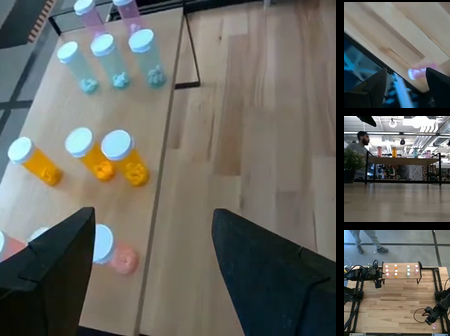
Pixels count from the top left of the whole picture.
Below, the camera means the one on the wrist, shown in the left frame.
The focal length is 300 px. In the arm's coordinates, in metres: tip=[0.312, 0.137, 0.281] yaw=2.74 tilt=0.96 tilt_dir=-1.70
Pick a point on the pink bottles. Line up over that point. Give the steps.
Pink bottles: at (110, 251)
Going straight down, the gripper lands at: (235, 315)
Offset right in the image ~ -0.063 m
Offset up in the image ~ 0.022 m
Image right, in the arm's axes = (cos(yaw), sin(yaw)) = (cos(2.74), sin(2.74)) = (-0.920, 0.391)
Image up, in the arm's axes = (-sin(yaw), cos(yaw)) = (-0.391, -0.920)
Move = offset right * image right + offset up * image up = -0.063 * (-0.920, 0.391) + 0.022 * (-0.391, -0.920) = (0.049, -0.045) m
Goal = tip + move = (0.312, 0.137) + (0.049, -0.045) = (0.361, 0.092) m
Distance to move = sqrt(0.049**2 + (-0.045)**2) = 0.067 m
Lined up before moving (within 0.02 m)? 0.067 >= 0.02, so no
